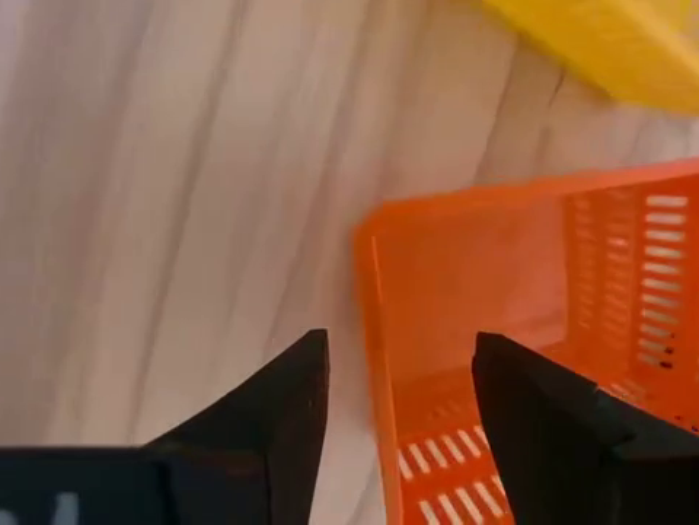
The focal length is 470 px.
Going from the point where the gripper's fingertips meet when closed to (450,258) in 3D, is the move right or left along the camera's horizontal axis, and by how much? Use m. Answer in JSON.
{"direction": "right", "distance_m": 0.025}

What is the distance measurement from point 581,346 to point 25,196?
0.211 m

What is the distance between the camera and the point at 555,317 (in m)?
0.198

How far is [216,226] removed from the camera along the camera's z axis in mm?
155

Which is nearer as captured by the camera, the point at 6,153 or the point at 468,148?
the point at 6,153

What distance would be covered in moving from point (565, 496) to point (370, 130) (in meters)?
0.126

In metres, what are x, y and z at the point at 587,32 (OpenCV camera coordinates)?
(0.071, -0.069, 0.139)

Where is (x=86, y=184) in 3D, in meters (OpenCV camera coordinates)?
(-0.078, -0.023, 0.142)

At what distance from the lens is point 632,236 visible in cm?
18.2

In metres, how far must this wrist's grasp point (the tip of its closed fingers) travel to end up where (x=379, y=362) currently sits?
0.022

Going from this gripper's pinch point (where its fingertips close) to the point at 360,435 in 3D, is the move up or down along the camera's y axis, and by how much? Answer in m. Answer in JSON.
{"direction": "down", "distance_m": 0.049}

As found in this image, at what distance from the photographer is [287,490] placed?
0.222 ft

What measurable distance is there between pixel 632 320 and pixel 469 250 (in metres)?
0.076

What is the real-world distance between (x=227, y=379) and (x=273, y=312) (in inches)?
1.12

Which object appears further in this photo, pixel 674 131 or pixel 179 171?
pixel 674 131

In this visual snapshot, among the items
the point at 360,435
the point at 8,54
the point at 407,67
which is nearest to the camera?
the point at 8,54

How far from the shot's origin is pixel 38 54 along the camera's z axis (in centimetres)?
13.2

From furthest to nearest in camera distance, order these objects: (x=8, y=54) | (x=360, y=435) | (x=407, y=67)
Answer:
(x=360, y=435) > (x=407, y=67) > (x=8, y=54)

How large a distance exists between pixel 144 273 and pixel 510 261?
13.4 centimetres

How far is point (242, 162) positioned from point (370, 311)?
0.067 m

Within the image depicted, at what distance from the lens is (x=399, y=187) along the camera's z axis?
16.9 cm

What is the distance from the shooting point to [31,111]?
13.5 cm

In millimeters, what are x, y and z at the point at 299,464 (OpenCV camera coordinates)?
(-8, 32, 74)

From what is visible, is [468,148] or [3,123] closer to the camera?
[3,123]

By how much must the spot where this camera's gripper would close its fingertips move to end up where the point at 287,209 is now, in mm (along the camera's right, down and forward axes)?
(-34, -37, 51)

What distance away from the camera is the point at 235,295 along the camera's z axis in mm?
161

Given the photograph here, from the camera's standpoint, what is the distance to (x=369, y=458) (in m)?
0.189
